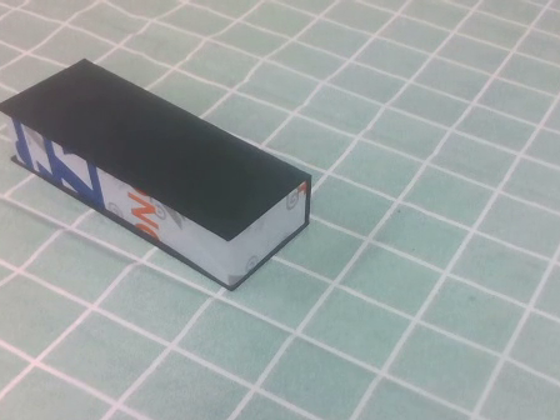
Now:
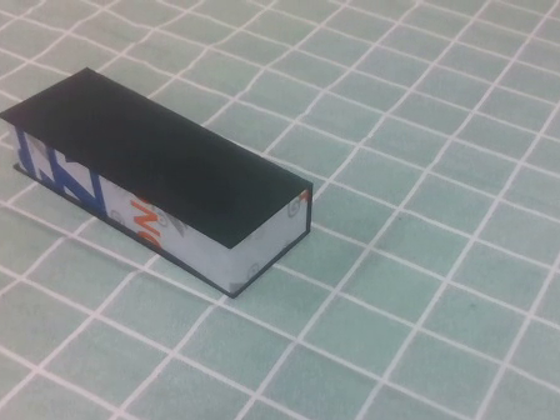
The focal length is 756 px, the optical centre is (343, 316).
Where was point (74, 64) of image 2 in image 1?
[71, 55]
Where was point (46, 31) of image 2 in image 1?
[43, 23]
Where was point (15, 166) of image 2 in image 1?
[13, 159]
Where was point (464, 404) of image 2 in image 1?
[463, 397]
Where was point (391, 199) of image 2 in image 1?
[390, 191]
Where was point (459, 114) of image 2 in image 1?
[458, 106]
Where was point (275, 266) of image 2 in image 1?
[274, 259]
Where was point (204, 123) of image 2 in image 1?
[202, 114]
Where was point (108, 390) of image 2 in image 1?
[106, 383]
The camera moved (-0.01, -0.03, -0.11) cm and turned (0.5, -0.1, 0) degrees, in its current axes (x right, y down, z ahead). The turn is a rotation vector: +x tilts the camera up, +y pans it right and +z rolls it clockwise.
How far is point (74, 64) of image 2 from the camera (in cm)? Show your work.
Match in image 1: (71, 55)
Lens distortion: small
Without the rotation = (71, 55) rotated by (-0.5, 0.1, 0) degrees = (73, 63)
Parallax in x = 73 − 74 = -1 px, too small to triangulate
Depth ≈ 55.2 cm
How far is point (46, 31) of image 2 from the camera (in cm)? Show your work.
Match in image 1: (43, 23)
Lens distortion: small
Without the rotation = (43, 23) rotated by (-0.5, 0.1, 0) degrees = (46, 31)
Parallax in x = 46 − 46 = 0 px, too small to triangulate
Depth ≈ 58.0 cm
